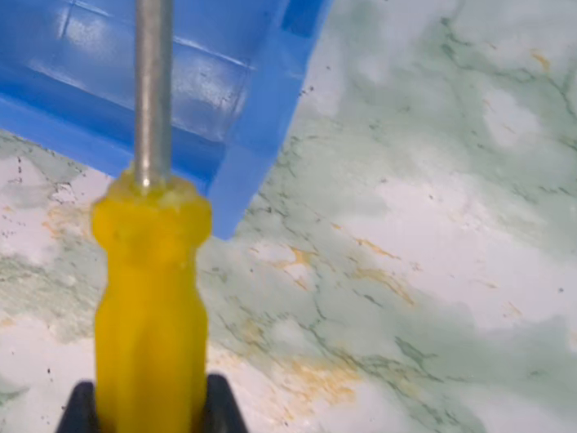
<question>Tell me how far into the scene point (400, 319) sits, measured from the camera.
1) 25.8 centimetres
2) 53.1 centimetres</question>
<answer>1</answer>
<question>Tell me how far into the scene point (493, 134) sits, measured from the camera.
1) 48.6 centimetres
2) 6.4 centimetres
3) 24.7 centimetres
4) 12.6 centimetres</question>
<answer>3</answer>
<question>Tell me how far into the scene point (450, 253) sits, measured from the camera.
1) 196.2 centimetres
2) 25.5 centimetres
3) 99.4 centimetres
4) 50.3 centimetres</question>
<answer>2</answer>
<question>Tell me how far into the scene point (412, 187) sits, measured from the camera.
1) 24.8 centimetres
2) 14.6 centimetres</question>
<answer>1</answer>
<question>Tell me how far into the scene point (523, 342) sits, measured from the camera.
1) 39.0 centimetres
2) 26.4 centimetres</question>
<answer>2</answer>
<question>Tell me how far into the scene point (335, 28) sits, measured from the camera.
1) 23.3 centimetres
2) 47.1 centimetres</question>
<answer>1</answer>
